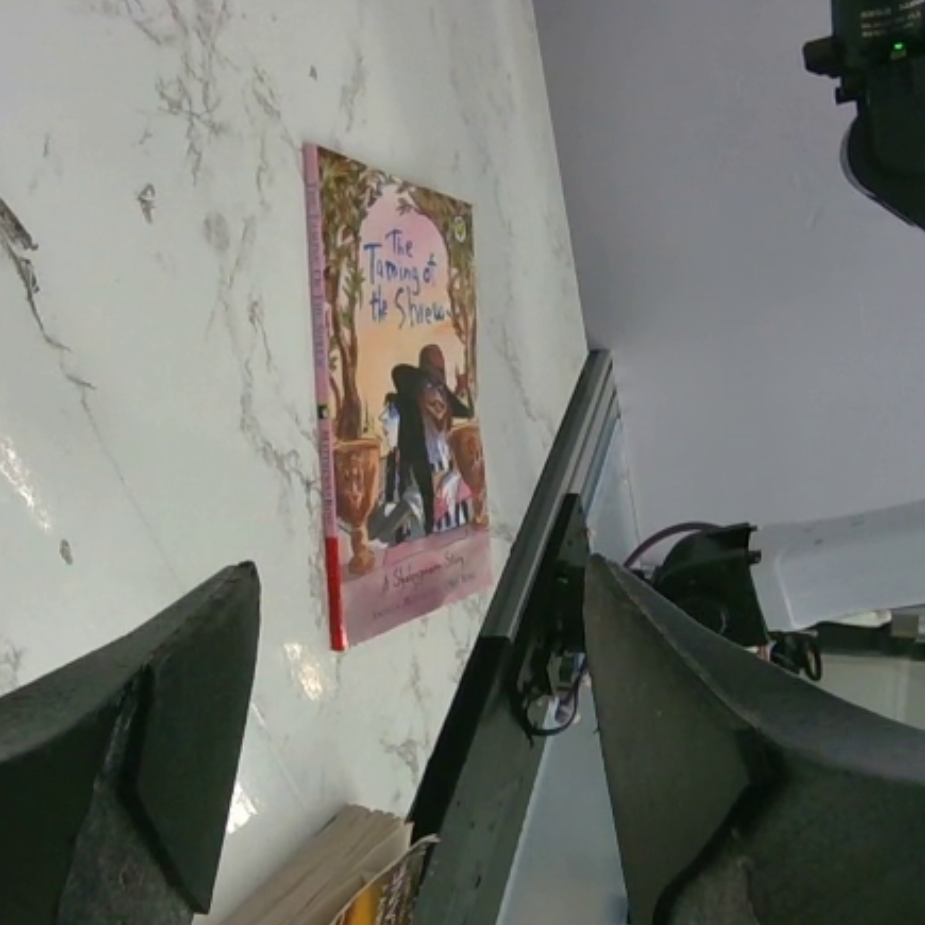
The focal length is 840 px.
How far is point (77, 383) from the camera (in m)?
0.22
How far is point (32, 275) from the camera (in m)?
0.20
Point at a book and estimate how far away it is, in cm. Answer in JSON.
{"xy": [390, 243], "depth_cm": 36.3}
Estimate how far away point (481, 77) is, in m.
0.49
